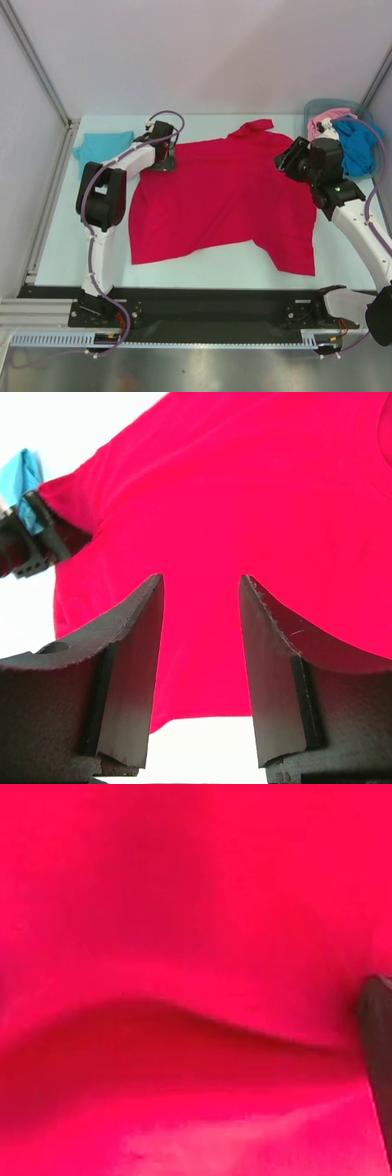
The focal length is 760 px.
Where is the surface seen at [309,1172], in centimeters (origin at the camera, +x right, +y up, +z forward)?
(2.5, -4.2, 16.9)

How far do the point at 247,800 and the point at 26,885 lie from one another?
4.5 cm

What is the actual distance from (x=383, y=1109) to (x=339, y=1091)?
19mm

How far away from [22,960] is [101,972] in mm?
15

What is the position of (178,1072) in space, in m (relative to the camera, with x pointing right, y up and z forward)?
(-0.004, -0.018, 0.154)

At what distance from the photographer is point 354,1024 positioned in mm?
153

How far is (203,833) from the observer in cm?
13.9

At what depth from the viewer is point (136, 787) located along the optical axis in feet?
0.445

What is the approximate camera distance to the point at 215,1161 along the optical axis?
16.5cm

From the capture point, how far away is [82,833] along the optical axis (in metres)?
0.137

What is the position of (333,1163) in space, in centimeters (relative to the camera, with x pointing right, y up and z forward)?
(2.9, -3.9, 16.8)

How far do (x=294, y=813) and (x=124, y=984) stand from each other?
0.046 meters

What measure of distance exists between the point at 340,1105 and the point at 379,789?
0.065m

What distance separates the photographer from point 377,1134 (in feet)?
0.541

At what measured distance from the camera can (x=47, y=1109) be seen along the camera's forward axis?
0.506 ft

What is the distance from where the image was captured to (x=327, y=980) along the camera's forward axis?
0.490 feet

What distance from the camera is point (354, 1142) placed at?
16.6 cm
